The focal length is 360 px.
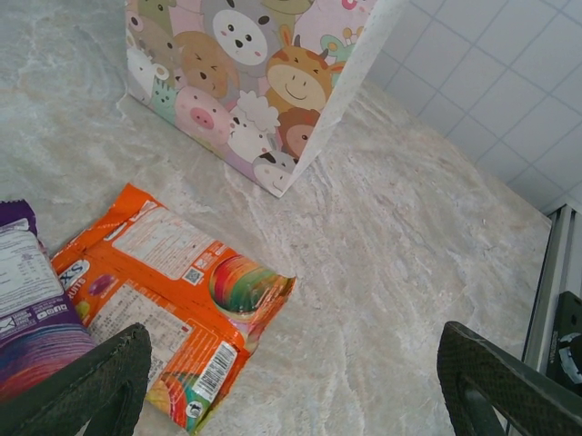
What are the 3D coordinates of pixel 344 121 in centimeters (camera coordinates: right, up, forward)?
(7.8, 14.1, 51.0)

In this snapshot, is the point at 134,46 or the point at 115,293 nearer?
the point at 115,293

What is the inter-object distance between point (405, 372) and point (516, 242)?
0.941 feet

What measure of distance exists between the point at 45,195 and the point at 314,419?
0.282 metres

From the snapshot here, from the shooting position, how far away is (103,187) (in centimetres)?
31.8

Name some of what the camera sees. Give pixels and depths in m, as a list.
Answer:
- orange-red packet (172, 299): 0.251 m
- marbled table (409, 273): 0.383 m
- paper bag (245, 82): 0.305 m
- purple packet (26, 317): 0.212 m

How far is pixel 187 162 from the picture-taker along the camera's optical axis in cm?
36.8

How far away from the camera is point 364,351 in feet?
1.026

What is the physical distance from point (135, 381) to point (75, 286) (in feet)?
0.637

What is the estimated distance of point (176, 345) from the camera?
0.235 metres

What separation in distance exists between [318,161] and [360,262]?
141 millimetres

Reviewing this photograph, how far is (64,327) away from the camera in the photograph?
0.216m

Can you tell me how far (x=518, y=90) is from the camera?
21.64 inches

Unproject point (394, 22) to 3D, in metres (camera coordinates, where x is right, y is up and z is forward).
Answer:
(0.093, 0.176, 0.315)

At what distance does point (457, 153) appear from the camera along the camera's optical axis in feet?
1.865

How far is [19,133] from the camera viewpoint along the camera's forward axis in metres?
0.321

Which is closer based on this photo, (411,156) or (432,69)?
(411,156)

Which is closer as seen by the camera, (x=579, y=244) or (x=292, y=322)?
(x=292, y=322)
